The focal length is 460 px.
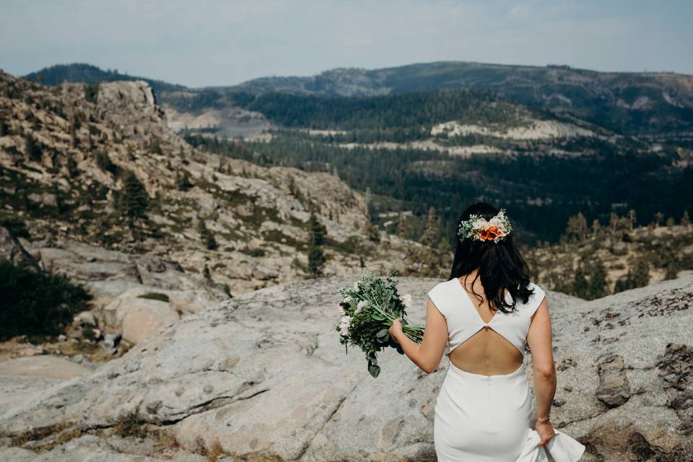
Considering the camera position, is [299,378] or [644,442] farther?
[299,378]

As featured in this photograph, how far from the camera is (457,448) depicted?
18.0ft

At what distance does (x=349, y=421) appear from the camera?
10664mm

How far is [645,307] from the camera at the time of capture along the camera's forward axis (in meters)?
10.3

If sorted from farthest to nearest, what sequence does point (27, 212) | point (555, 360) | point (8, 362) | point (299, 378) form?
point (27, 212) → point (8, 362) → point (299, 378) → point (555, 360)

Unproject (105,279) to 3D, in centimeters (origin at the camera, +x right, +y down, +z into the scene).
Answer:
(-2282, 454, 4309)

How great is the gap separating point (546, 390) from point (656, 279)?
82115 mm

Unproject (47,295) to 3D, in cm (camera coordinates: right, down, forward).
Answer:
(-1948, 421, 2969)

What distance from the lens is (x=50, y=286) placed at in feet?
100

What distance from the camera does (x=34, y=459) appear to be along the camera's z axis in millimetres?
12227

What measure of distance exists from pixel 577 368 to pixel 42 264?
47462 millimetres

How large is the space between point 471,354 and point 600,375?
5.14m

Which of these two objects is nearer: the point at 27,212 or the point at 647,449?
the point at 647,449

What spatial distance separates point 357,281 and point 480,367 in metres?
2.47

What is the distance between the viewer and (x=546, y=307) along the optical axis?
17.4 ft

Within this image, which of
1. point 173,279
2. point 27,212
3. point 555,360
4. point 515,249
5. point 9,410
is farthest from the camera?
point 27,212

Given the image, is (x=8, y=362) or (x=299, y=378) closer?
(x=299, y=378)

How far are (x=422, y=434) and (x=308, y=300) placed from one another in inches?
384

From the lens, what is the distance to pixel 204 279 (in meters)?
53.9

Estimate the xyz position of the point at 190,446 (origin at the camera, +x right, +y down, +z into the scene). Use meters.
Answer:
(-3.99, 5.53, 11.70)

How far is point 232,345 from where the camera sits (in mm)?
14562

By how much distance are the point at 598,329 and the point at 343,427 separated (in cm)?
623

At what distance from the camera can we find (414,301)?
17609mm
